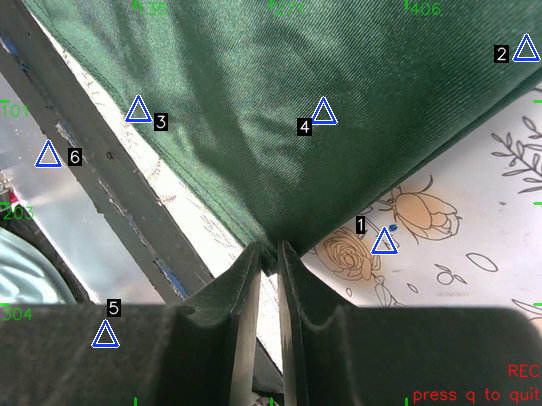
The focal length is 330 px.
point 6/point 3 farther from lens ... point 6
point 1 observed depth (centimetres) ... 11.5
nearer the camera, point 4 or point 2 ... point 2
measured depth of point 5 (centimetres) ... 3.3
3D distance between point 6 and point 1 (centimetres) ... 33.9
